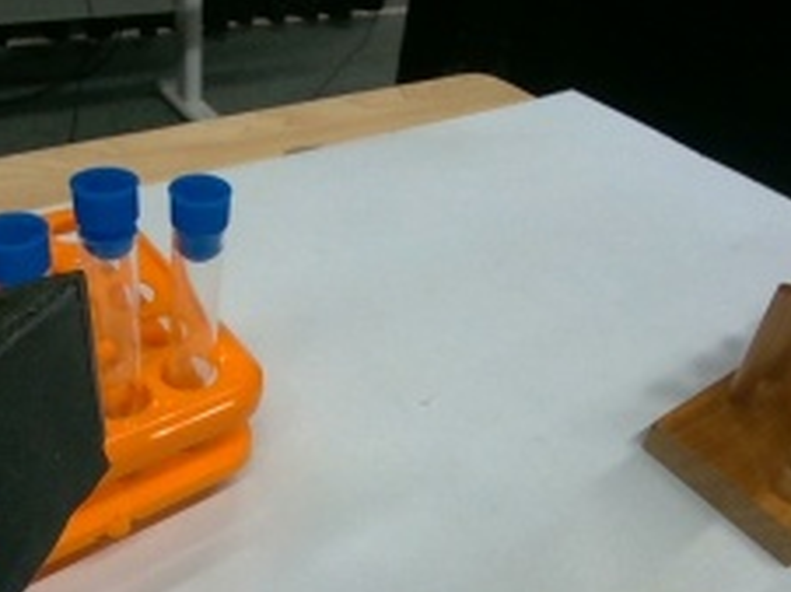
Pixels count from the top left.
1. I'd like to know the distance between the blue-capped test tube near x=201, y=194 and the blue cap near x=103, y=187. [inches] Round it.
It comes to 1 inch.
2. How far from the camera would you say the blue cap near x=103, y=187 is? [inches] Round it.
7 inches or so.
3. What's the camera's distance to the blue-capped test tube near x=201, y=194? [inches] Round it.
Looks like 8 inches.
